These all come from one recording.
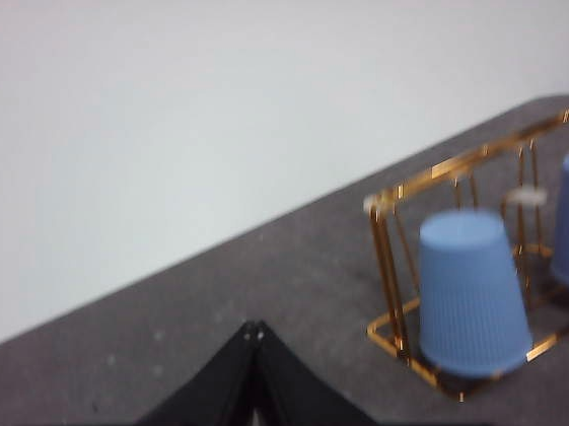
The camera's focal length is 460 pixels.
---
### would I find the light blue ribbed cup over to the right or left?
Right

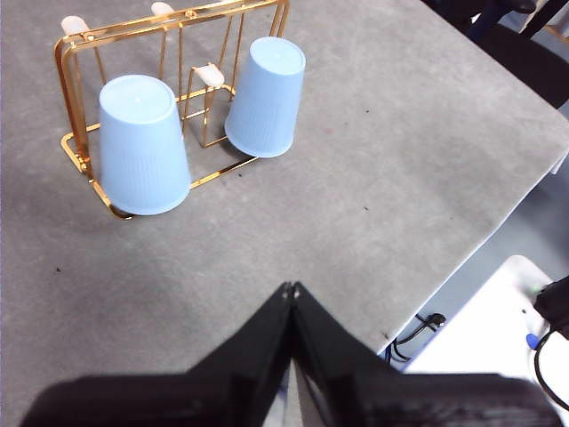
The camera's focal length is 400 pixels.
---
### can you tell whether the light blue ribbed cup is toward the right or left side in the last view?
Left

